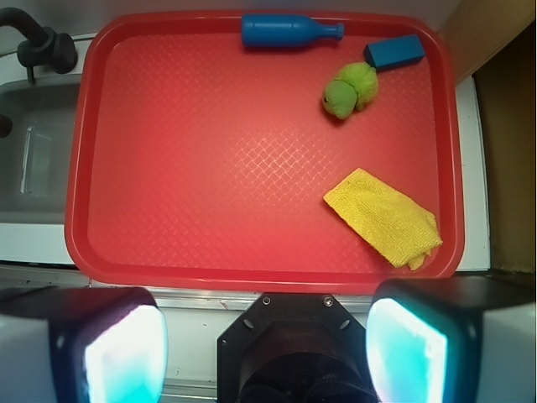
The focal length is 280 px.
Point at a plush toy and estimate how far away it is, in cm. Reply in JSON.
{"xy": [350, 89], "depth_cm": 28.4}
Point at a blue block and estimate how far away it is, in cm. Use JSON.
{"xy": [394, 52], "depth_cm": 29.4}
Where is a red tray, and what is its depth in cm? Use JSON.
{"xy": [210, 252], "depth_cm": 29.5}
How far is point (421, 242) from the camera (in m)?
0.264
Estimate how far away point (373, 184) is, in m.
0.288
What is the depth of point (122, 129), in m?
0.310
